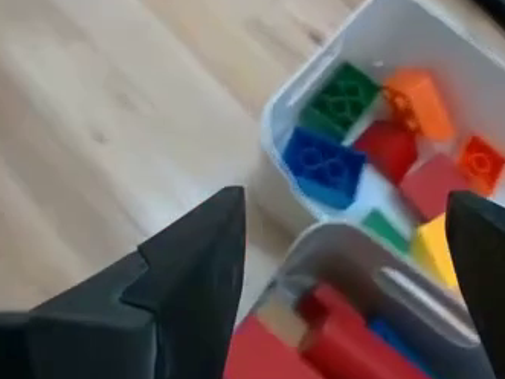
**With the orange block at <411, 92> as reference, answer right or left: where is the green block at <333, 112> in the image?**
left

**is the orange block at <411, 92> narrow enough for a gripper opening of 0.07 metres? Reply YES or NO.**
YES

